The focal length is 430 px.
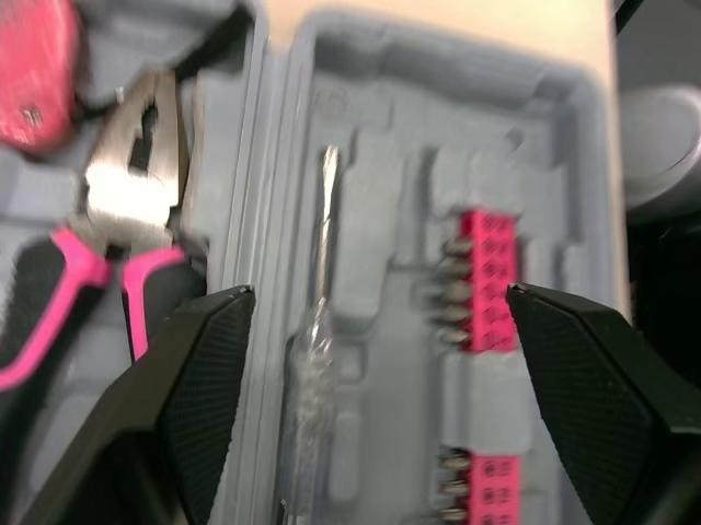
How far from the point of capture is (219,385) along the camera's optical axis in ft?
0.264

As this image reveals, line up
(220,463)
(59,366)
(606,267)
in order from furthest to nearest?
(606,267)
(59,366)
(220,463)

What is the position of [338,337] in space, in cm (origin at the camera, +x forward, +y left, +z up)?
(13.3, 0.4, -2.3)

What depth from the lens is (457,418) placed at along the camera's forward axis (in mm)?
132

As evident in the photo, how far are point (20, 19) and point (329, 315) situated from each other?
121 millimetres

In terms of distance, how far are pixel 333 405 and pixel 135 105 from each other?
4.26 inches

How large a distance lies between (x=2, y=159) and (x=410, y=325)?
129mm

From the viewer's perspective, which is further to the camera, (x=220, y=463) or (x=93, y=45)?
(x=93, y=45)

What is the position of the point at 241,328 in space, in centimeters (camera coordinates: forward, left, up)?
(10.0, 2.6, -1.5)

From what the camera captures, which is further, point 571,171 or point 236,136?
point 571,171

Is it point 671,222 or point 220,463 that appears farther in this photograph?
point 671,222

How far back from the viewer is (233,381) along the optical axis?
0.311 feet

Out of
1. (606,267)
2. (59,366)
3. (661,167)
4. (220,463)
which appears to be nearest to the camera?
(220,463)

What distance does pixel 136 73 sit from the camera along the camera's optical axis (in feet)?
0.448

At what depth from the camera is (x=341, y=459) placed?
127 mm

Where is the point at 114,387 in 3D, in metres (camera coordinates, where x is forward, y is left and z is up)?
(0.062, 0.034, -0.018)

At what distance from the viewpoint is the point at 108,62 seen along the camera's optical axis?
13.6 centimetres

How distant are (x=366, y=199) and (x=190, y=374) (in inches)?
3.44

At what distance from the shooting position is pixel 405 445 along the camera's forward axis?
13.3 centimetres

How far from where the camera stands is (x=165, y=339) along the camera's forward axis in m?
0.070

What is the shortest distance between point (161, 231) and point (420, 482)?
0.359 ft

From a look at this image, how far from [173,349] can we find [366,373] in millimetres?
76

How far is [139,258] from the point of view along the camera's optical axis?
11.7cm
